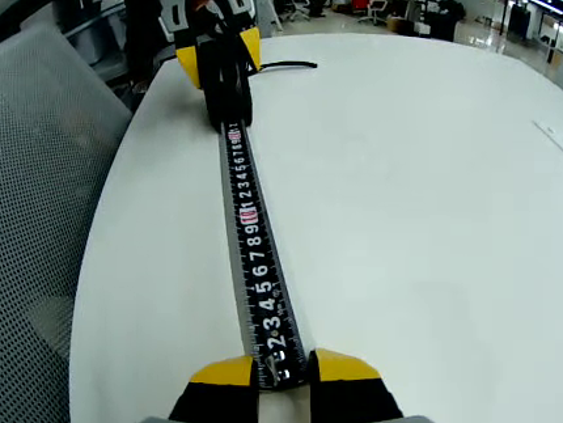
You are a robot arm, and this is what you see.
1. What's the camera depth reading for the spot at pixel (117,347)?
128 mm
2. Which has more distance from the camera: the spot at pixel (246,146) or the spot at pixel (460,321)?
the spot at pixel (246,146)
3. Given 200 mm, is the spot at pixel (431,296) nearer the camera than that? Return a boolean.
true
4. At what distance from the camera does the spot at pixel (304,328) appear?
133 mm
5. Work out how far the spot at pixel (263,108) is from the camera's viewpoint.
293 mm
